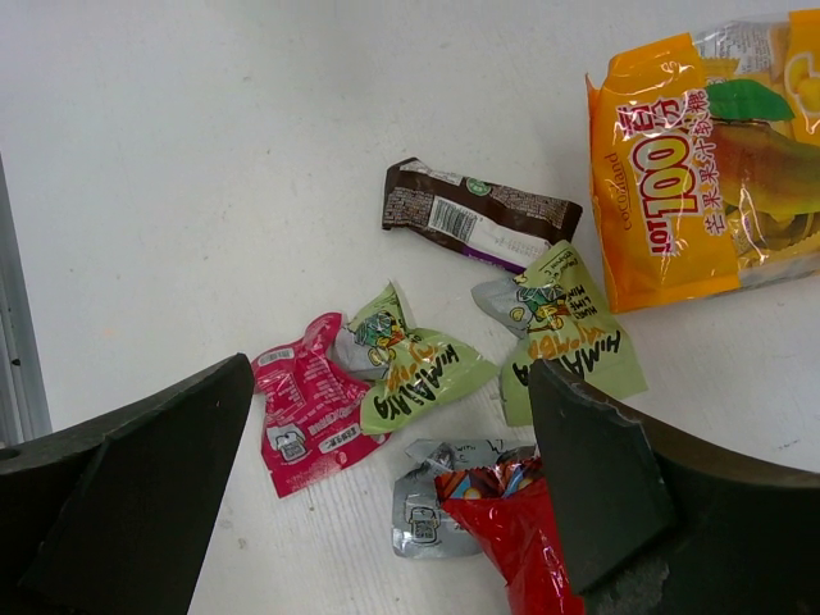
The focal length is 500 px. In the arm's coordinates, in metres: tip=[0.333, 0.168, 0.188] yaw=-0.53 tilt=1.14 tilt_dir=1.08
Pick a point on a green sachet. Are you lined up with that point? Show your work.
Green sachet: pixel (417, 365)
Where the gripper would land if lowered vertically: (418, 408)
Gap right in the picture ≈ -0.001 m
Gap up in the picture ≈ 0.025 m
Picture right, in the arm's axes = (cos(yaw), sin(yaw)) = (cos(-0.53), sin(-0.53)) = (0.863, -0.506)
Picture up, in the arm's axes = (-sin(yaw), cos(yaw)) = (0.506, 0.863)
Move = gap right · picture right + gap up · picture up = -0.001 · (0.863, -0.506) + 0.025 · (0.506, 0.863) = (0.012, 0.022) m
Target = tip + move = (0.333, 0.168) + (0.012, 0.022) = (0.345, 0.190) m
Distance to move = √(0.012² + 0.022²) = 0.025 m
Lined up (within 0.02 m)? 0.025 ≥ 0.02, so no
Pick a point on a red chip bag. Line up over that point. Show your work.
Red chip bag: pixel (513, 538)
Where the gripper would land if lowered vertically: (418, 408)
Gap right in the picture ≈ 0.047 m
Gap up in the picture ≈ -0.062 m
Picture right, in the arm's axes = (cos(yaw), sin(yaw)) = (cos(-0.53), sin(-0.53)) = (0.863, -0.506)
Picture up, in the arm's axes = (-sin(yaw), cos(yaw)) = (0.506, 0.863)
Move = gap right · picture right + gap up · picture up = 0.047 · (0.863, -0.506) + (-0.062) · (0.506, 0.863) = (0.009, -0.077) m
Target = tip + move = (0.333, 0.168) + (0.009, -0.077) = (0.342, 0.091) m
Distance to move = √(0.009² + (-0.077)²) = 0.078 m
Lined up to begin with (within 0.02 m)? 0.078 ≥ 0.02, so no
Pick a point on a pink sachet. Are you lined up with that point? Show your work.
Pink sachet: pixel (308, 417)
Where the gripper would land if lowered vertically: (418, 408)
Gap right in the picture ≈ -0.068 m
Gap up in the picture ≈ -0.005 m
Picture right, in the arm's axes = (cos(yaw), sin(yaw)) = (cos(-0.53), sin(-0.53)) = (0.863, -0.506)
Picture up, in the arm's axes = (-sin(yaw), cos(yaw)) = (0.506, 0.863)
Move = gap right · picture right + gap up · picture up = -0.068 · (0.863, -0.506) + (-0.005) · (0.506, 0.863) = (-0.061, 0.030) m
Target = tip + move = (0.333, 0.168) + (-0.061, 0.030) = (0.272, 0.198) m
Distance to move = √((-0.061)² + 0.030²) = 0.068 m
Lined up (within 0.02 m)? 0.068 ≥ 0.02, so no
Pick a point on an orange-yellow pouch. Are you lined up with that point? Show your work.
Orange-yellow pouch: pixel (679, 192)
Where the gripper would land if lowered vertically: (418, 408)
Gap right in the picture ≈ 0.132 m
Gap up in the picture ≈ 0.099 m
Picture right, in the arm's axes = (cos(yaw), sin(yaw)) = (cos(-0.53), sin(-0.53)) = (0.863, -0.506)
Picture up, in the arm's axes = (-sin(yaw), cos(yaw)) = (0.506, 0.863)
Move = gap right · picture right + gap up · picture up = 0.132 · (0.863, -0.506) + 0.099 · (0.506, 0.863) = (0.164, 0.019) m
Target = tip + move = (0.333, 0.168) + (0.164, 0.019) = (0.497, 0.187) m
Distance to move = √(0.164² + 0.019²) = 0.165 m
Lined up (within 0.02 m)? 0.165 ≥ 0.02, so no
